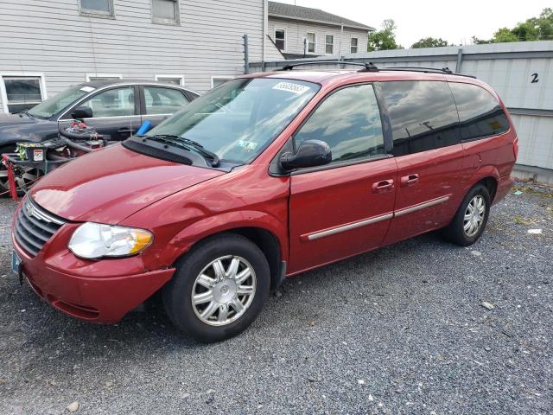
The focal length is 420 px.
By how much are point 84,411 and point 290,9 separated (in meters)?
31.1

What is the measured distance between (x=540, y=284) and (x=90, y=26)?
37.6ft

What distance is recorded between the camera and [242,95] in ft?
11.8

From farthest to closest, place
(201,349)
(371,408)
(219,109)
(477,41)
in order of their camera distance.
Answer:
1. (477,41)
2. (219,109)
3. (201,349)
4. (371,408)

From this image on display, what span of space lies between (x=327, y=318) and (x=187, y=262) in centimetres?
126

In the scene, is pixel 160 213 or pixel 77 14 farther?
pixel 77 14

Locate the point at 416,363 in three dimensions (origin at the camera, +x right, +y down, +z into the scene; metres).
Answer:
(0.92, 1.02, 2.73)

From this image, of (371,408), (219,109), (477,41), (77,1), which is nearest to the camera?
(371,408)

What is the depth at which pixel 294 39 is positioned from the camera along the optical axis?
2767 cm

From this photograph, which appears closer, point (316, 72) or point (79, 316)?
point (79, 316)

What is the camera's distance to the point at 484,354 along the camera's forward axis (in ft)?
9.38

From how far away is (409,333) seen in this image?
10.0 feet

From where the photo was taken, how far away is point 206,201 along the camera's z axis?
260 centimetres

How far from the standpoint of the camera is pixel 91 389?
7.89 feet

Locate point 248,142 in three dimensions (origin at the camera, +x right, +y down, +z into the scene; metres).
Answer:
(-0.21, -0.48, 3.05)

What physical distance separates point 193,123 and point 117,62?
935cm

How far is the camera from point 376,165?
3412 mm

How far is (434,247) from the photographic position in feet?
15.2

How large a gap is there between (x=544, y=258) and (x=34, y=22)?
11.4 meters

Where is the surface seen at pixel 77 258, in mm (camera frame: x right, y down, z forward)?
(-1128, 291, 2365)

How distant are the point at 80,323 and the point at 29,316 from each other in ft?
1.34

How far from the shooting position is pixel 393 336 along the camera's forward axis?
9.89 ft

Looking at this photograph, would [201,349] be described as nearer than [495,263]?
Yes
